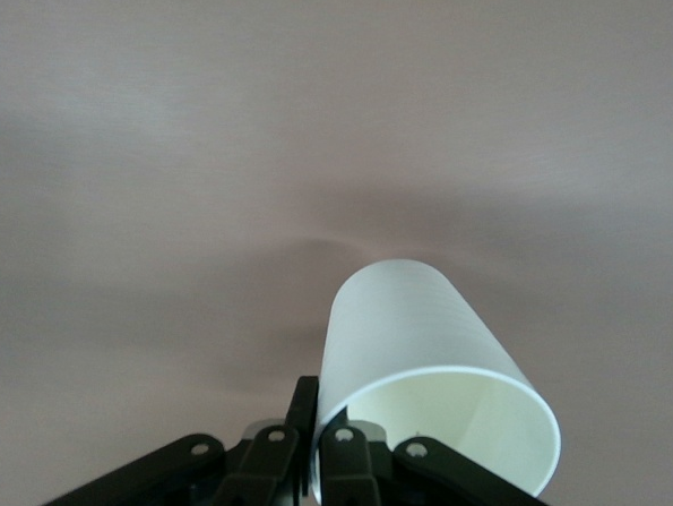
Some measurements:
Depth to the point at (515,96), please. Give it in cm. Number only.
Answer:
22.7
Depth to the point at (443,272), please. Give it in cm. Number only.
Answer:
24.5
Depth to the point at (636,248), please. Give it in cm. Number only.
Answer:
24.9
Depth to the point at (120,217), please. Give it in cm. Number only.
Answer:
22.9
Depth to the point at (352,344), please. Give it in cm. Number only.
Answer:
14.3
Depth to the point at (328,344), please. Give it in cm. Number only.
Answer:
16.7
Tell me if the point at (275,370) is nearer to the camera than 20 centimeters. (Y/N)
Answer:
N
